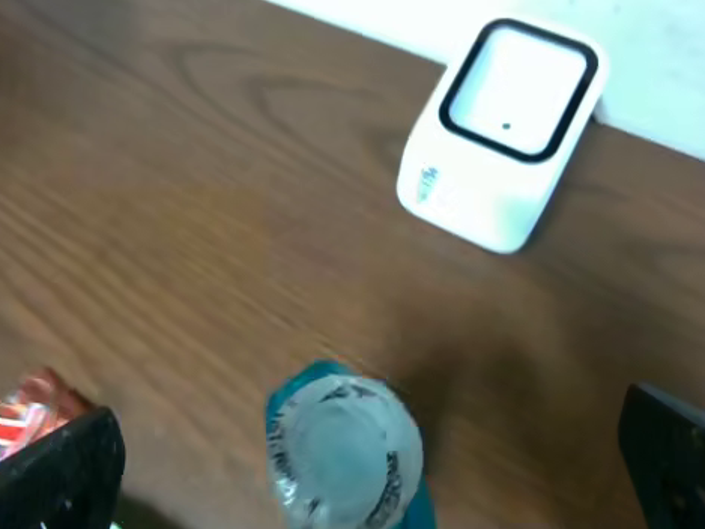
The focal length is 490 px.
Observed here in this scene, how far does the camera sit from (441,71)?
40.7 centimetres

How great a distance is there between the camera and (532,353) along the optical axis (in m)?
0.29

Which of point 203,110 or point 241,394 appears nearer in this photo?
point 241,394

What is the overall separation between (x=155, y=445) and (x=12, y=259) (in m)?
0.16

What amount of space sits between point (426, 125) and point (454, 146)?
0.02 meters

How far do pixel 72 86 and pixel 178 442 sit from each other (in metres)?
0.31

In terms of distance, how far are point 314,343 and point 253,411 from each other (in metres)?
0.05

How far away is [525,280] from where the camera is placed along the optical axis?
0.31m

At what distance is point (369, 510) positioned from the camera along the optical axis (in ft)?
0.34

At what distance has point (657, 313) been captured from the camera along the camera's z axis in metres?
0.30

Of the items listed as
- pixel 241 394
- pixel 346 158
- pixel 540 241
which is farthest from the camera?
pixel 346 158

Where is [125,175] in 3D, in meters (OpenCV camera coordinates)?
(-0.164, -0.065, 0.353)

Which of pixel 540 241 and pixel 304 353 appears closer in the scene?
pixel 304 353

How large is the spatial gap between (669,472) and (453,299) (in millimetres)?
224

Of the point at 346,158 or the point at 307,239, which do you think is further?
the point at 346,158

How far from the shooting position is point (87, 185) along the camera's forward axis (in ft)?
1.14

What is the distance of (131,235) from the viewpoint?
0.33 m

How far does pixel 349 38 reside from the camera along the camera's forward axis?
430mm

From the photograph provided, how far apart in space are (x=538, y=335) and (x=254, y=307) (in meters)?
0.17

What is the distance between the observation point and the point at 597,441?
0.26 metres

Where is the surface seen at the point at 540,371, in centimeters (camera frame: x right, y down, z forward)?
(10.9, 6.2, 28.0)

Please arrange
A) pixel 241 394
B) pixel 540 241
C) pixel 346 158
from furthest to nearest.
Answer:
pixel 346 158, pixel 540 241, pixel 241 394

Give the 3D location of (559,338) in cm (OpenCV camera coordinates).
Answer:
(12.4, 4.5, 29.0)
